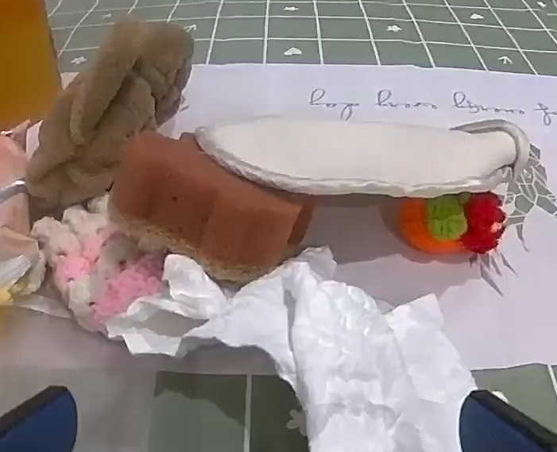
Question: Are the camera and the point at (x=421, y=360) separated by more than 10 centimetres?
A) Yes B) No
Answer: A

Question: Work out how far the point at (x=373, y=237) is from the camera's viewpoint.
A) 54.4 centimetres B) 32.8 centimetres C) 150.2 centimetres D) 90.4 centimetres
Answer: B

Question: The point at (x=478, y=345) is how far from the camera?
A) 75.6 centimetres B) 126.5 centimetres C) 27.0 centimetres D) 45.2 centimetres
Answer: C

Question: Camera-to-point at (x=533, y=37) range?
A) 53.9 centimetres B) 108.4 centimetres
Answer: A

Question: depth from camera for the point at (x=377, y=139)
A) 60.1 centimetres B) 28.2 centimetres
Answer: B

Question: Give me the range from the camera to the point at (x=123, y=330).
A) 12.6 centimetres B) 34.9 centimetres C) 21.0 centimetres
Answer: C

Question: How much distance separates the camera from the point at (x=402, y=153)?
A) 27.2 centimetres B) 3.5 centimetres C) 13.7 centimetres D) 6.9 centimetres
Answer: A

